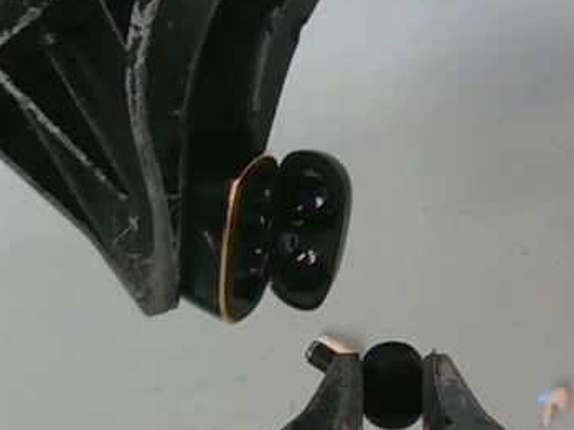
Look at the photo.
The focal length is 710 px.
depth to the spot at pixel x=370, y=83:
20 inches
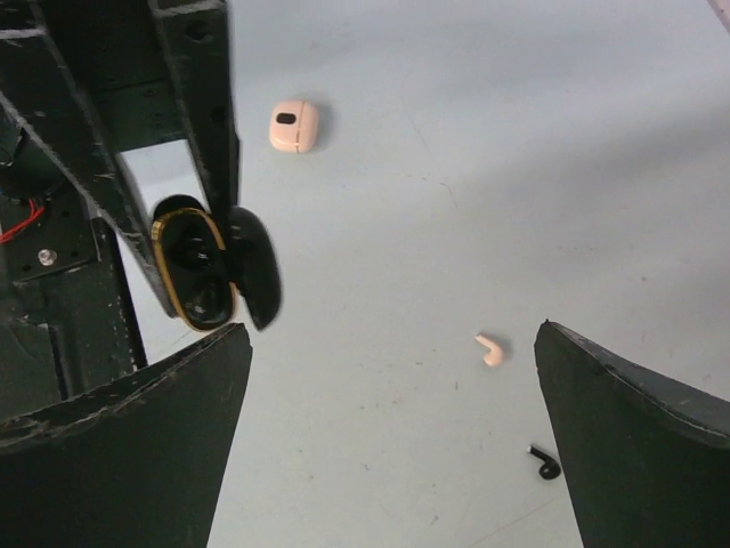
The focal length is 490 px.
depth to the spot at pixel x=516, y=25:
21 inches
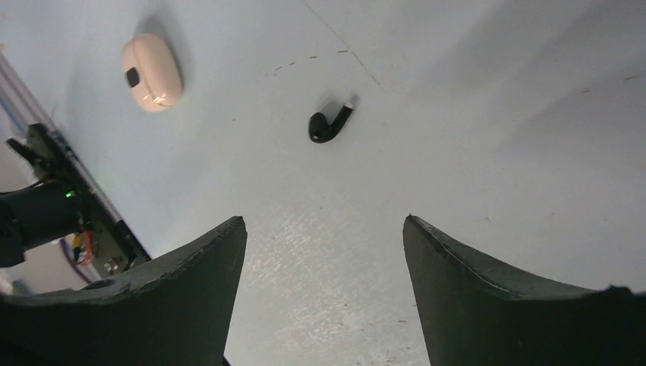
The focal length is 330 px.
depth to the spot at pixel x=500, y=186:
6 inches
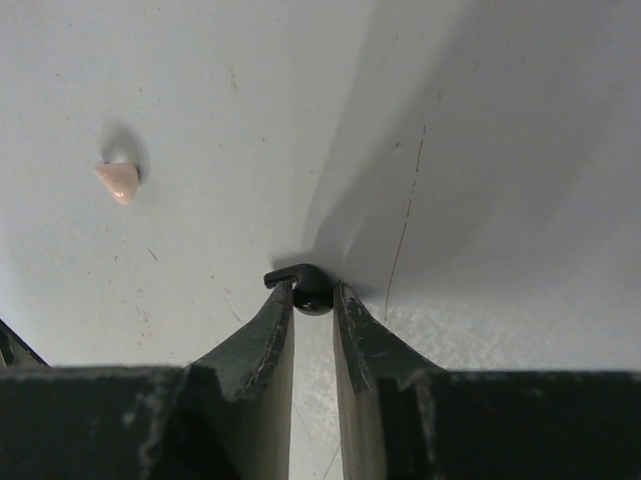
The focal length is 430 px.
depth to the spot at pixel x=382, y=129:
5 inches
